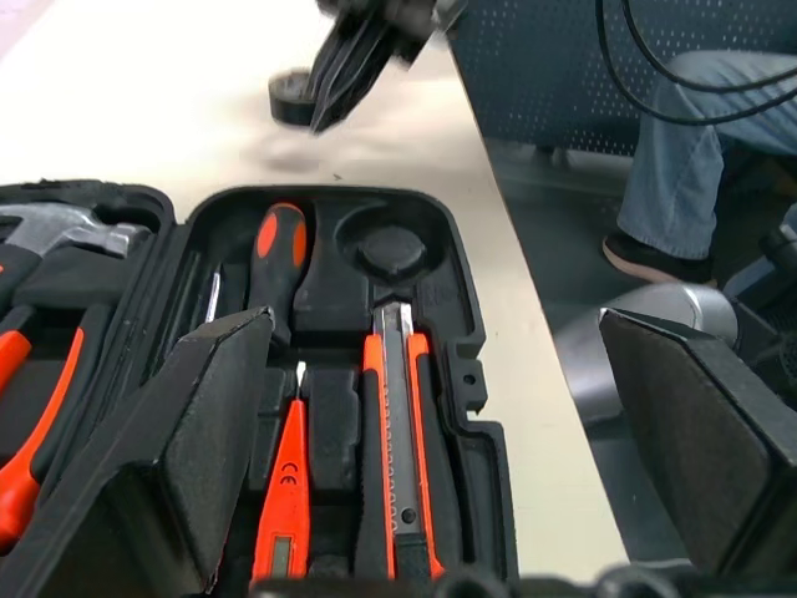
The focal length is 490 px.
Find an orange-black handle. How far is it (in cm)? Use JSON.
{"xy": [280, 243], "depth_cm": 24.5}
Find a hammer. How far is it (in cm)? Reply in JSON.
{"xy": [47, 227], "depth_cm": 25.0}
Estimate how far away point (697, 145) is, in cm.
93.7
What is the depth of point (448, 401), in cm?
19.7
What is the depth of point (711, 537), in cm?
6.9
